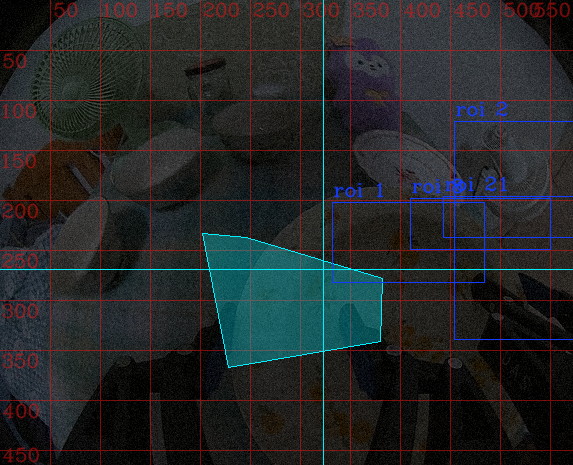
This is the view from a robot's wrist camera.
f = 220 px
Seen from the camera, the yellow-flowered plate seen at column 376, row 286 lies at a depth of 0.134m.
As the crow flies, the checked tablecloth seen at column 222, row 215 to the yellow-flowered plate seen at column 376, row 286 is 0.192m.
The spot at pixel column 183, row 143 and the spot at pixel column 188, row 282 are 0.186m apart.
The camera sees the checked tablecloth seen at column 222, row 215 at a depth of 0.252m.
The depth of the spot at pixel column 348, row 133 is 0.340m.
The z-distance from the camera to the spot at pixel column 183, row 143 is 0.247m.
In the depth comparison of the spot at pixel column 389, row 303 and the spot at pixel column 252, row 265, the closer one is the spot at pixel column 389, row 303.
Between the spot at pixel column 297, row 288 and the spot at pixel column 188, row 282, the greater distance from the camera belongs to the spot at pixel column 188, row 282.
